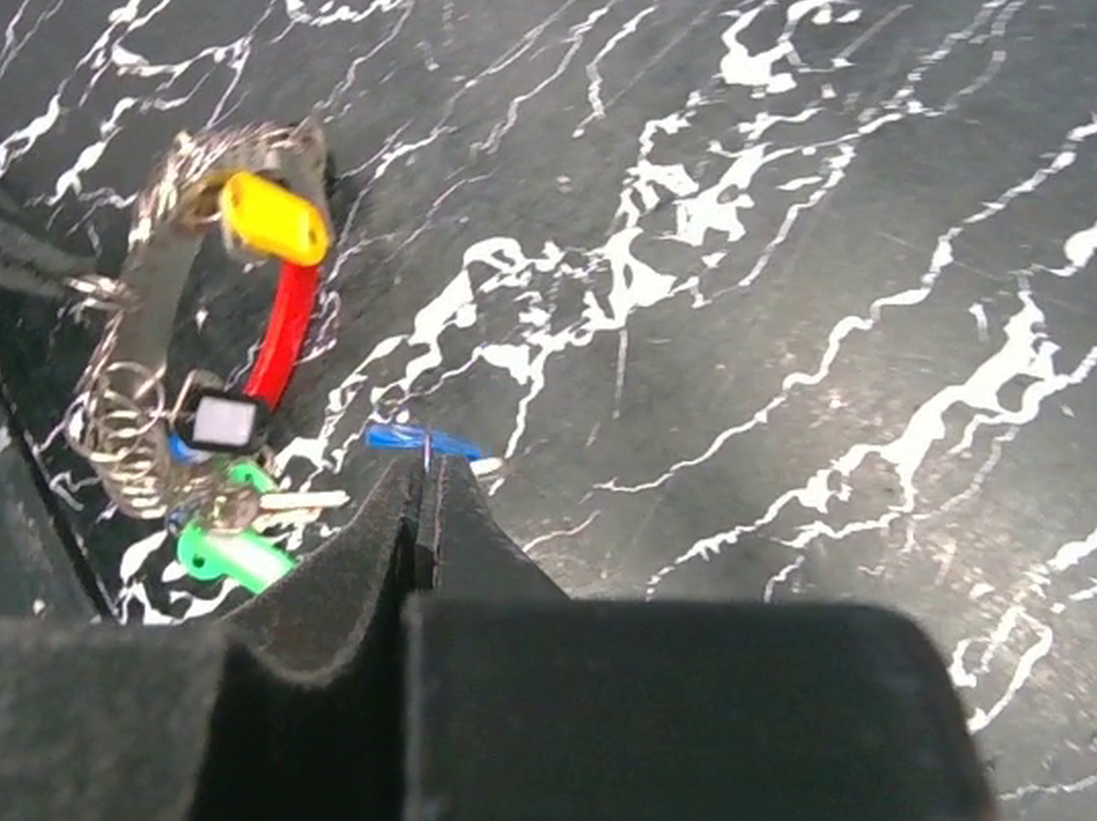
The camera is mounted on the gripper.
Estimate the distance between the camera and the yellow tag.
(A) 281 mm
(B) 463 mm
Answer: (A) 281 mm
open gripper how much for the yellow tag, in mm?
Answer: 21 mm.
